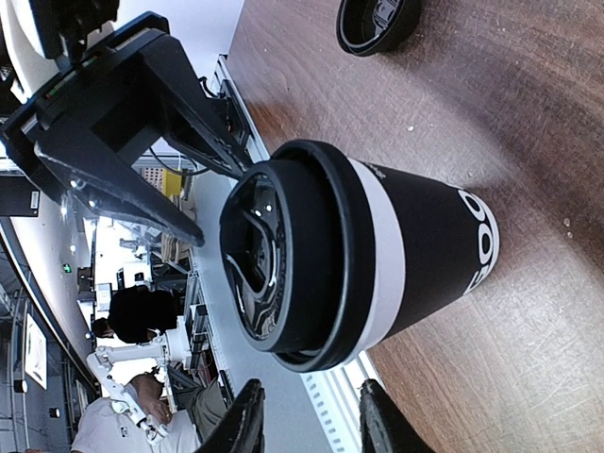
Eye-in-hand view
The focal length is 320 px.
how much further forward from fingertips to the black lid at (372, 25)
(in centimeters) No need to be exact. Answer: Still 21 centimeters.
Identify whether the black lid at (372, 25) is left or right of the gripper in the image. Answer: It's right for the black lid at (372, 25).
